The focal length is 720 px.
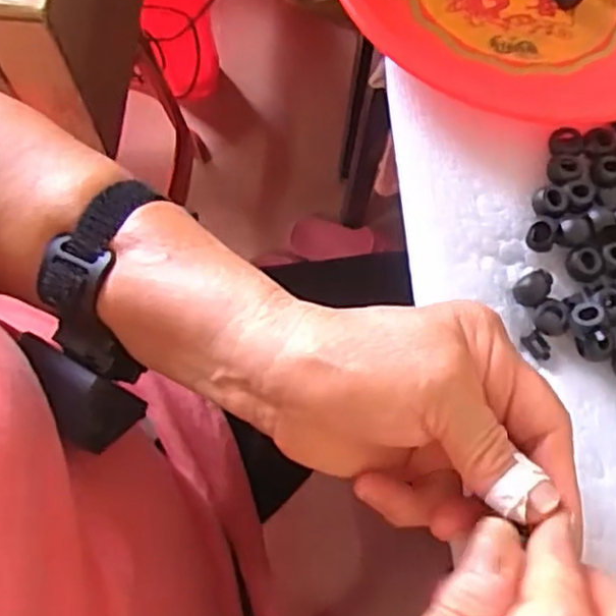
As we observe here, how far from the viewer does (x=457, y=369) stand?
25.5 cm

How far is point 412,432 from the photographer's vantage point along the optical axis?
0.262 meters

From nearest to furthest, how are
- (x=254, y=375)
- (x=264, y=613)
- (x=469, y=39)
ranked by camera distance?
(x=254, y=375) → (x=469, y=39) → (x=264, y=613)

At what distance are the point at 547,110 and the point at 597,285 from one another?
0.300 ft

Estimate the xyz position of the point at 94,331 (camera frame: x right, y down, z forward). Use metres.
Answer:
(-0.093, 0.009, 0.327)

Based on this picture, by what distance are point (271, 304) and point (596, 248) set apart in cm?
16.6

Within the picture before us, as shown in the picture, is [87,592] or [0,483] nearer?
[0,483]

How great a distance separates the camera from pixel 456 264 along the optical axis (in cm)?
34.8

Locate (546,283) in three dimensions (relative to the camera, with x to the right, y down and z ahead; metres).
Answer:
(0.114, -0.012, 0.335)

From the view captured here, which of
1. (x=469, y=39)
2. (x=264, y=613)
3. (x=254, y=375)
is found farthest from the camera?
(x=264, y=613)

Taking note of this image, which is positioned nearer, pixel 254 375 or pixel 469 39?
pixel 254 375

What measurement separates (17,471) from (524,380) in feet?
0.634

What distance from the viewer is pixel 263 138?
126.5cm

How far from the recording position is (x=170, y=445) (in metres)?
0.481

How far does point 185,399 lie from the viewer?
0.499 metres

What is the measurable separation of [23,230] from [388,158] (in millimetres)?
644

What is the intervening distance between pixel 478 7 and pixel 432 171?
0.112 metres

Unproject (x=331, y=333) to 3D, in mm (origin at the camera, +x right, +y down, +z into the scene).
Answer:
(9, 8, 268)

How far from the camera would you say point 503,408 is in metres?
0.269

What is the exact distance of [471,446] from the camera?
25.7 centimetres

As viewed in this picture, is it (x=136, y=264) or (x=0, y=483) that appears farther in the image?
(x=136, y=264)

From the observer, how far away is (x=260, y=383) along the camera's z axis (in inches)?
10.88

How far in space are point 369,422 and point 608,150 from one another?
20.2 cm
